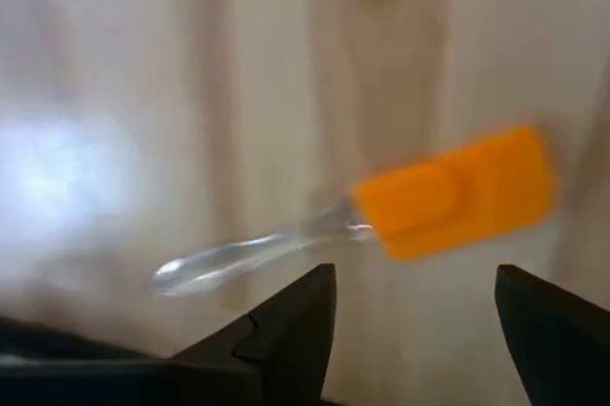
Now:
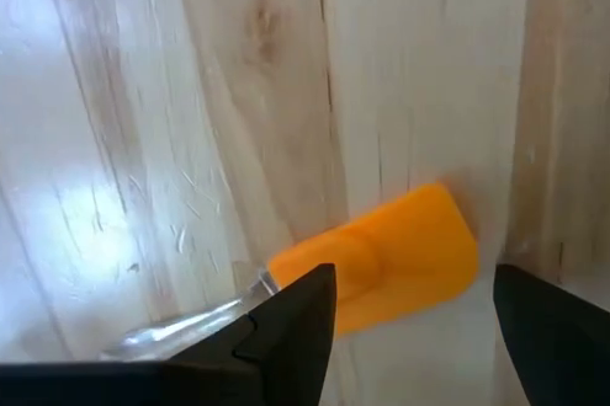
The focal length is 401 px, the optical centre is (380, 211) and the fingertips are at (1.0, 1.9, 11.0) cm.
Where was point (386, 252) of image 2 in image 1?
[471, 185]
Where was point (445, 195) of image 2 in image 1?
[530, 137]
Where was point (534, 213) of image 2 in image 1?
[604, 157]
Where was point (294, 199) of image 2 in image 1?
[385, 131]
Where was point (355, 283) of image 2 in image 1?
[442, 211]
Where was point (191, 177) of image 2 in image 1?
[281, 109]
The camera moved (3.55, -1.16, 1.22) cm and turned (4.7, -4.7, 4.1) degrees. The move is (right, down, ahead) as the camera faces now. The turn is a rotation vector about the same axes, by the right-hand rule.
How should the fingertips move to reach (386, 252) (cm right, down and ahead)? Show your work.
Match in image 1: (471, 185)
Lens distortion: small
Corrected for the turn = (471, 185) rotated by (-4.7, 4.7, -4.1) degrees = (505, 210)
Disparity in x = 505 - 386 = 119 px
Pixels from centre = 505 - 380 = 125 px
Depth = (focal length * move right - pixels from centre * move ahead) / disparity = (401 * 3.55 - 125 * 1.22) / 119 = (1423.55 - 152.5) / 119 = 1271.05 / 119 = 10.7 cm
Right of the camera = (x - centre x) * depth / focal length = (386 - 380) * 10.7 / 401 = 0.2 cm
Down from the camera = (y - centre y) * depth / focal length = (252 - 211) * 10.7 / 401 = 1.1 cm
From the fingertips = (right, down, depth) - fingertips = (0.2, 1.1, 10.7) - (1.0, 1.9, 11.0) = (-0.8, -0.8, -0.3) cm
Would closing now pinch that exact spot? yes
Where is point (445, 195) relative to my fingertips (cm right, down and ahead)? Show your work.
Match in image 1: (530, 137)
Lens distortion: small
Corrected for the turn = (530, 137) rotated by (-4.7, 4.7, -4.1) degrees = (562, 157)
Disparity in x = 562 - 445 = 117 px
Pixels from centre = 562 - 380 = 182 px
Depth = (focal length * move right - pixels from centre * move ahead) / disparity = (401 * 3.55 - 182 * 1.22) / 117 = (1423.55 - 222.04) / 117 = 1201.51 / 117 = 10.3 cm
Right of the camera = (x - centre x) * depth / focal length = (445 - 380) * 10.3 / 401 = 1.7 cm
Down from the camera = (y - centre y) * depth / focal length = (195 - 211) * 10.3 / 401 = -0.4 cm
From the fingertips = (right, down, depth) - fingertips = (1.7, -0.4, 10.3) - (1.0, 1.9, 11.0) = (0.7, -2.3, -0.7) cm
Would closing now pinch that exact spot? no
